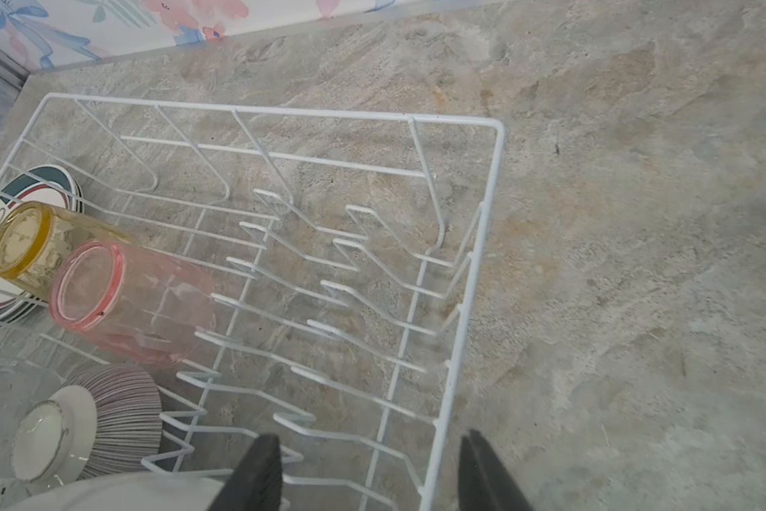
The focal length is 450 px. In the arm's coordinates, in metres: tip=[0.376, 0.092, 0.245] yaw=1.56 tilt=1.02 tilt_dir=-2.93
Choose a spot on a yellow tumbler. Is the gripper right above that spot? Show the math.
Yellow tumbler: at (38, 240)
Spot straight below the gripper: (490, 469)
Gap right in the picture ≈ -0.326 m
Gap up in the picture ≈ 0.155 m
Picture right, in the arm's axes = (cos(yaw), sin(yaw)) = (cos(1.56), sin(1.56)) = (0.011, 1.000)
Picture up, in the arm's axes = (-sin(yaw), cos(yaw)) = (-1.000, 0.011)
Move = gap right × picture right + gap up × picture up = -0.326 × (0.011, 1.000) + 0.155 × (-1.000, 0.011) = (-0.159, -0.324) m
Target = tip + move = (0.376, 0.092) + (-0.159, -0.324) = (0.217, -0.232) m
Distance to move = √((-0.159)² + (-0.324)²) = 0.361 m
Lined up (within 0.02 m)? 0.361 ≥ 0.02, so no
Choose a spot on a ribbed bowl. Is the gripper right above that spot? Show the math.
Ribbed bowl: at (122, 418)
Spot straight below the gripper: (490, 469)
Gap right in the picture ≈ -0.254 m
Gap up in the picture ≈ 0.033 m
Picture right, in the arm's axes = (cos(yaw), sin(yaw)) = (cos(1.56), sin(1.56)) = (0.011, 1.000)
Picture up, in the arm's axes = (-sin(yaw), cos(yaw)) = (-1.000, 0.011)
Move = gap right × picture right + gap up × picture up = -0.254 × (0.011, 1.000) + 0.033 × (-1.000, 0.011) = (-0.036, -0.254) m
Target = tip + move = (0.376, 0.092) + (-0.036, -0.254) = (0.340, -0.162) m
Distance to move = √((-0.036)² + (-0.254)²) = 0.257 m
Lined up (within 0.02 m)? 0.257 ≥ 0.02, so no
